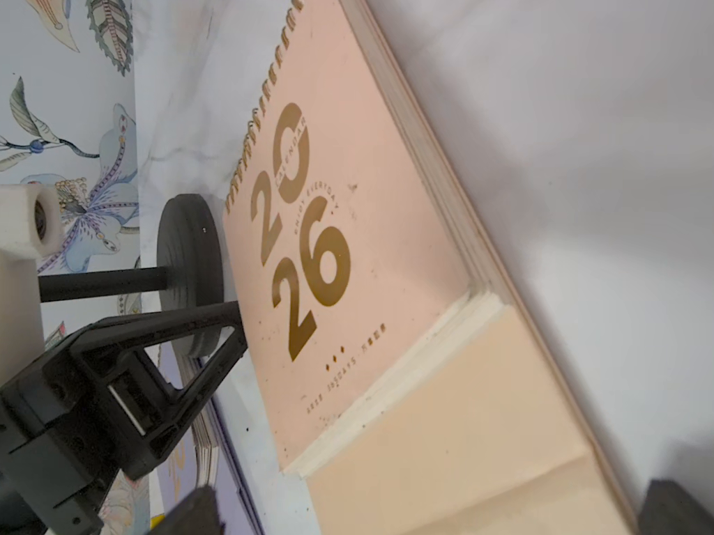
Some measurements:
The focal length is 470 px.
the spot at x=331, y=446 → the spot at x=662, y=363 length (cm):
12.8
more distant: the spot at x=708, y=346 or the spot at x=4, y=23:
spot at x=4, y=23
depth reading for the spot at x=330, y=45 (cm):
15.6
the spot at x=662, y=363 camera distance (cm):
8.6
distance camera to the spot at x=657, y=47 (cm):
8.2
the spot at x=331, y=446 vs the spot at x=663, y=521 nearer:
spot at x=663, y=521
